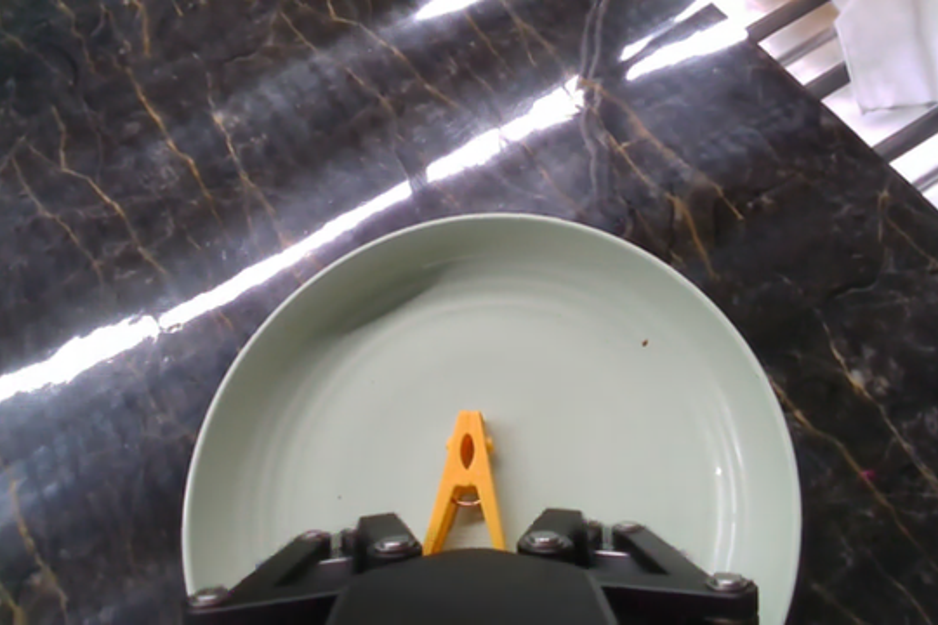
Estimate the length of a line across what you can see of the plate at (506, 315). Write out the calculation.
True size ≈ 19.1 cm
Edges: (216, 395), (783, 426)
Apparent size = √((783 - 216)² + (426 - 395)²) = 568 px
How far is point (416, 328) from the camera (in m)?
0.304
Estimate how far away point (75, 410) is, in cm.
31.7
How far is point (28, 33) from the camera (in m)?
0.412
